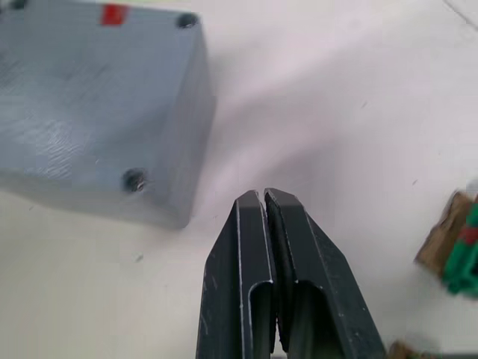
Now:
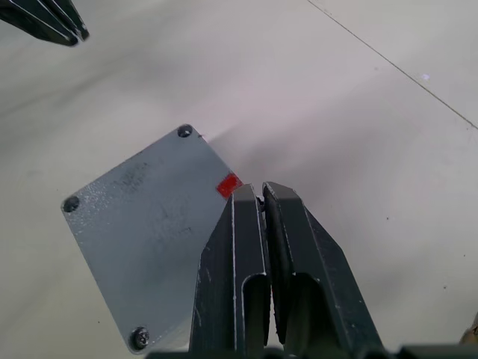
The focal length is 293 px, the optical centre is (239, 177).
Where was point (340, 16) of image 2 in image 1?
out of view
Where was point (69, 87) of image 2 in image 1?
out of view
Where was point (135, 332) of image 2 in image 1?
moved
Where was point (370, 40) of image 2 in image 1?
out of view
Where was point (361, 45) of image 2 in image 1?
out of view
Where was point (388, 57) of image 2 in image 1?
out of view
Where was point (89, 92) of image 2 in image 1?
out of view
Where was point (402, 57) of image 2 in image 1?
out of view
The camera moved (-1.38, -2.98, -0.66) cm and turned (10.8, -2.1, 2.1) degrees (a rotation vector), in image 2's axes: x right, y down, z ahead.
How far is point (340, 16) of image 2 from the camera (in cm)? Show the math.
Match in image 1: out of view, so can't triangulate
Depth by eye ≈ 25.5 cm
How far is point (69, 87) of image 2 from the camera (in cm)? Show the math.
Match in image 1: out of view, so can't triangulate
Depth by eye ≈ 24.7 cm
